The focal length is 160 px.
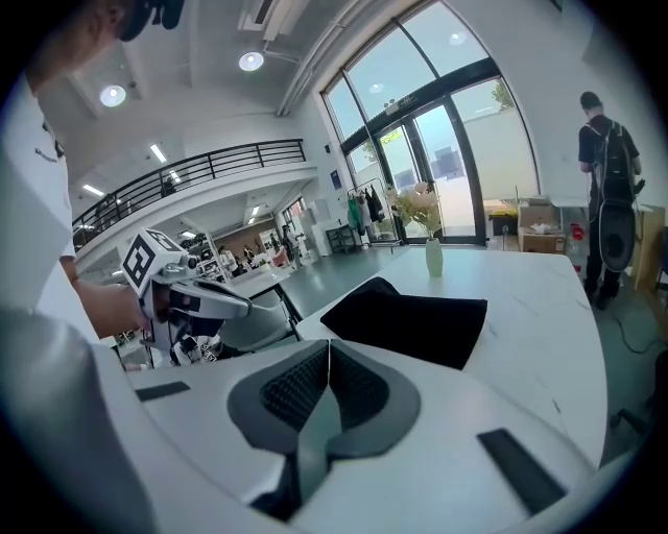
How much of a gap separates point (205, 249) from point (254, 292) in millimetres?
3201

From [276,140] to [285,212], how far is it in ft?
7.921

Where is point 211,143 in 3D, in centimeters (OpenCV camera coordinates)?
(-285.8, -283.6, 269.9)

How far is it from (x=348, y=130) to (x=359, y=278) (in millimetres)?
3567

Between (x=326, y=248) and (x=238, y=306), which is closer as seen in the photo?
(x=238, y=306)

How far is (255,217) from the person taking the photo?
5028 mm

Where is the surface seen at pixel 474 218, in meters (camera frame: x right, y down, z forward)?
(2.327, -0.702, 1.999)

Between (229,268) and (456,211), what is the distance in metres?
5.129

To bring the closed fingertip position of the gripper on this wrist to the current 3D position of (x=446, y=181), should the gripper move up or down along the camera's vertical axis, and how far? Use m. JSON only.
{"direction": "up", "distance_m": 1.414}

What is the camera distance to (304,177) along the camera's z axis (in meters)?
4.101

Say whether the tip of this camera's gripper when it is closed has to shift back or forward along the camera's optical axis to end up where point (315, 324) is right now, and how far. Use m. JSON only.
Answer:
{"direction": "forward", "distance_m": 0.346}

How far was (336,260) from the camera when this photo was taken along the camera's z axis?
12.943ft

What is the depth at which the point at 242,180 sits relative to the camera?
3.199 metres

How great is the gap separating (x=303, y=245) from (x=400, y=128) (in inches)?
155.42

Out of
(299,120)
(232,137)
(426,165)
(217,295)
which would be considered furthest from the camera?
(299,120)

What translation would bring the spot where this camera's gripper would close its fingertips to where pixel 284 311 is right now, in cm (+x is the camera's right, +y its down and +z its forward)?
(-28.8, 26.2, 85.2)

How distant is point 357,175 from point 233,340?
161.85 inches

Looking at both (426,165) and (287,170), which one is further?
(287,170)

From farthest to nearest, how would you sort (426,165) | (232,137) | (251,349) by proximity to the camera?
(232,137) > (426,165) > (251,349)

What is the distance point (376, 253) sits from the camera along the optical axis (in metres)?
3.410

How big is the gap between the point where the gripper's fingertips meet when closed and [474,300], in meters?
0.333

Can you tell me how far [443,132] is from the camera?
181.0 cm

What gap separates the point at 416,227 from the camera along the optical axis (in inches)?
117.69

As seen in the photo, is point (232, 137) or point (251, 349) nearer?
point (251, 349)

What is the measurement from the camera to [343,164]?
3.622 m

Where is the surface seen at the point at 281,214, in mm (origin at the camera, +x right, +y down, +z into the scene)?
(-1818, -1741, 5537)

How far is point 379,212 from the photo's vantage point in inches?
125.33
